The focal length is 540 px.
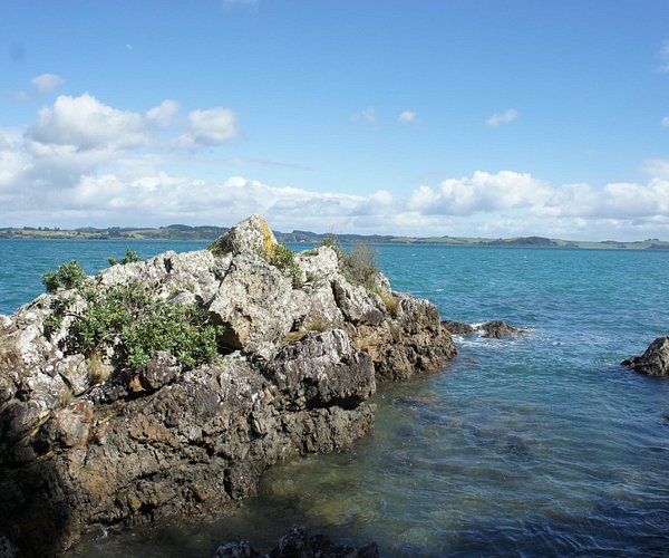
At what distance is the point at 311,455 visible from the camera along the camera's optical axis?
18531 mm

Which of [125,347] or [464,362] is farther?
[464,362]

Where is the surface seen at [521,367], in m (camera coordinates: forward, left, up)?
(32.03, -11.09, -5.26)

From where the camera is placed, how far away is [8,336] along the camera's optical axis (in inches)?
637

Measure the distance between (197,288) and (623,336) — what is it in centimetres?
3611

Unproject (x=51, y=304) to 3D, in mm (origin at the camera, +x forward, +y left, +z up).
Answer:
(17828, 9340, -829)

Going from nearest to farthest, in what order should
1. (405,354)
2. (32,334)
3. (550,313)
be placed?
(32,334), (405,354), (550,313)

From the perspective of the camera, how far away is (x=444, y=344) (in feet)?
111

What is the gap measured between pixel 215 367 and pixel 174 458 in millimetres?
2928

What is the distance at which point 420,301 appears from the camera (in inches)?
1291

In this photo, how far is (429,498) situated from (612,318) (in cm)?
4292

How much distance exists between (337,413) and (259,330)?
13.6 ft

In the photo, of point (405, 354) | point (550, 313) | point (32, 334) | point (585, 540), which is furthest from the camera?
point (550, 313)

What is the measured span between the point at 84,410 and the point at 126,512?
300 centimetres

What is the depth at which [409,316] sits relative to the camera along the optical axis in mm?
31375

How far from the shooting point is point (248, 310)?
19391 mm

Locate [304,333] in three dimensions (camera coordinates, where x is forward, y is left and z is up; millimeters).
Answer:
(22453, 1230, -2251)

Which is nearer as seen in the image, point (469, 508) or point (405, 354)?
point (469, 508)

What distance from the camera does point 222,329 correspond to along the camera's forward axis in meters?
18.6

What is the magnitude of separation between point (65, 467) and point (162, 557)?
349cm

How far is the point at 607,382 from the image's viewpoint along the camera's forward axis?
97.0 ft

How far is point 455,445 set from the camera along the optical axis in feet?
65.7

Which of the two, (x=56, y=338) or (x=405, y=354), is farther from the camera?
(x=405, y=354)
